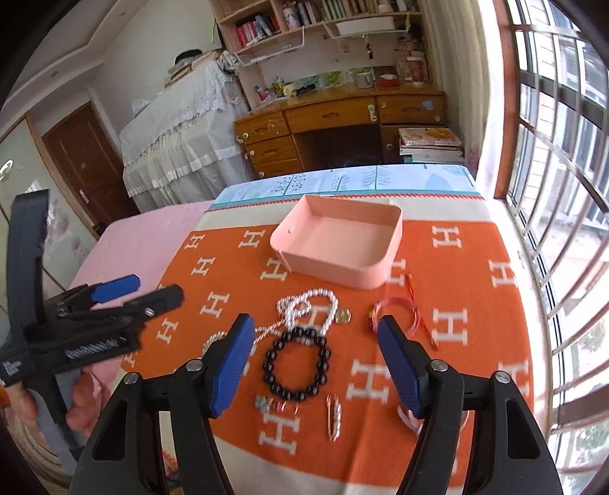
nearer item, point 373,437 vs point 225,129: point 373,437
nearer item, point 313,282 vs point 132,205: point 313,282
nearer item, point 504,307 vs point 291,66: point 504,307
